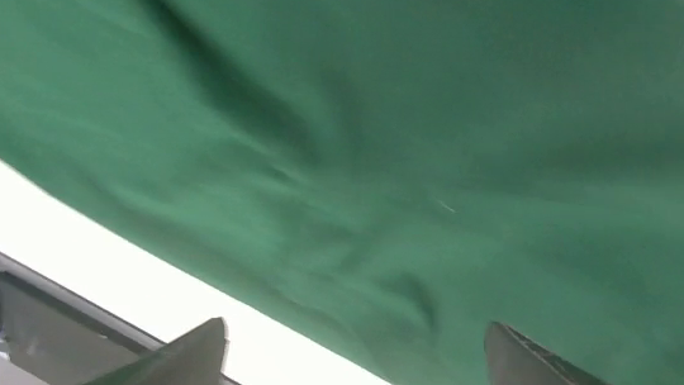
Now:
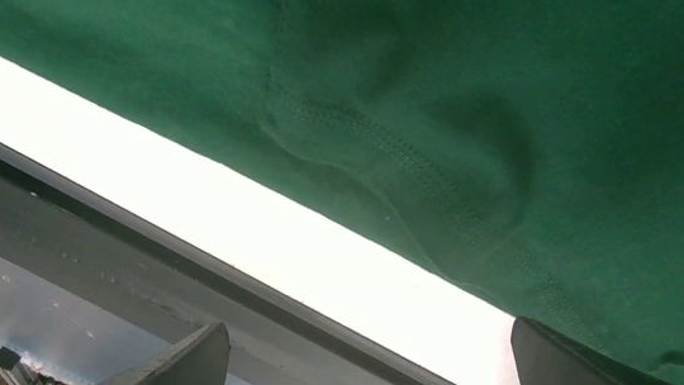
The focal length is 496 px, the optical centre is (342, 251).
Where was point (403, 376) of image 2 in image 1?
out of view
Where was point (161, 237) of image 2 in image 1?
hidden
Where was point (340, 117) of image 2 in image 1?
[322, 282]
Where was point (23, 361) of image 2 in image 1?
out of view
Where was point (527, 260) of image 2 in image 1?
[445, 370]
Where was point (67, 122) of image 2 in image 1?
[147, 280]
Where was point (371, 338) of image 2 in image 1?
out of view
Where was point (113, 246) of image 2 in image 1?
hidden
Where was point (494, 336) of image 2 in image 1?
out of view
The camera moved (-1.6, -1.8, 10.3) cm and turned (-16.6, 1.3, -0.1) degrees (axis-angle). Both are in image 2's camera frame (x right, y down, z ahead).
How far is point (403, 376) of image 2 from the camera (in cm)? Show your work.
In image 1: out of view, so can't triangulate
Depth: about 31.9 cm
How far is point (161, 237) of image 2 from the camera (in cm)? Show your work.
In image 1: hidden, so can't triangulate
Depth: about 28.5 cm
